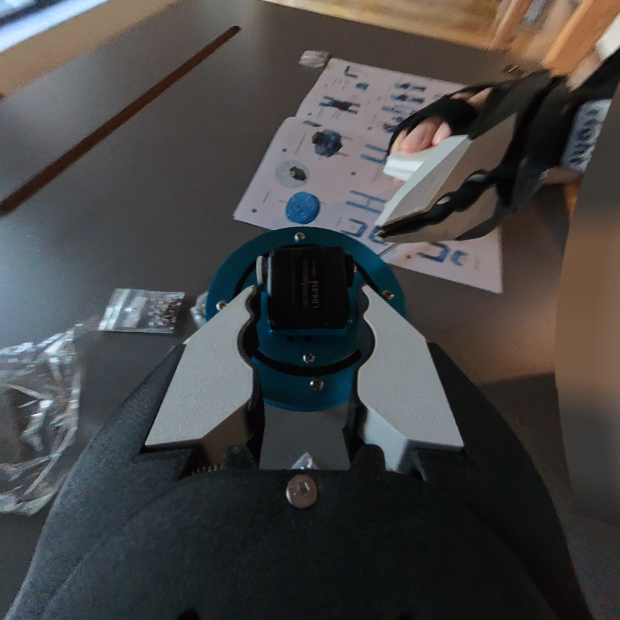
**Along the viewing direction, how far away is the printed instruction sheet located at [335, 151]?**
around 324mm

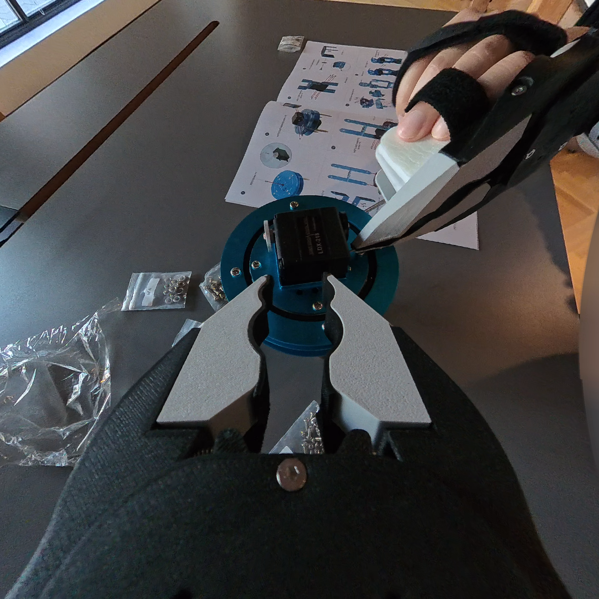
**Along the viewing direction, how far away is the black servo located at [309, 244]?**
around 145mm

